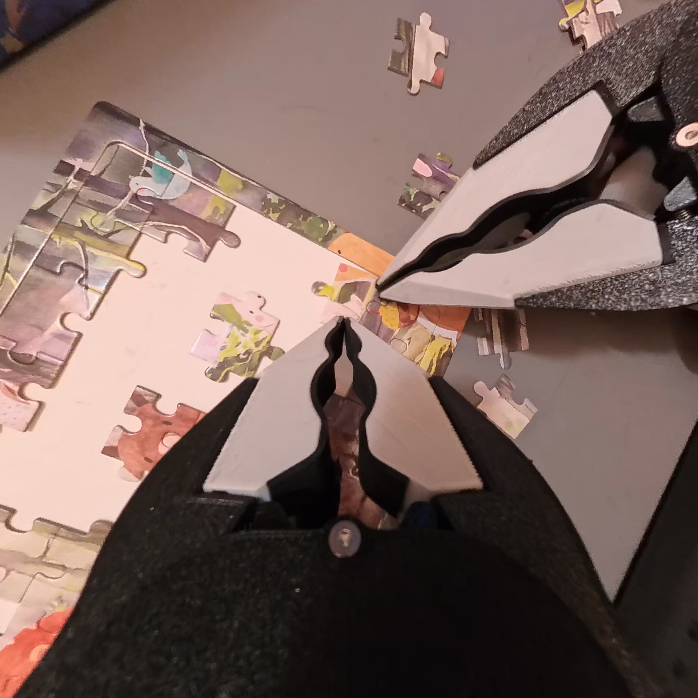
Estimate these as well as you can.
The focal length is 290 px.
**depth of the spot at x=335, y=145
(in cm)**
That's 16.2cm.

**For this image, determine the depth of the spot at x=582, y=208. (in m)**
I'd say 0.099m.

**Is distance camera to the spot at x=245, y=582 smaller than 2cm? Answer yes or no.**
No

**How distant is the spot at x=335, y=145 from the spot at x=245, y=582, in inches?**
Close to 7.4in.

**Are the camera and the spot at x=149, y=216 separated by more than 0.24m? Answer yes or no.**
No

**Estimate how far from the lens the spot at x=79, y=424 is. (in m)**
It's roughly 0.134m from the lens.

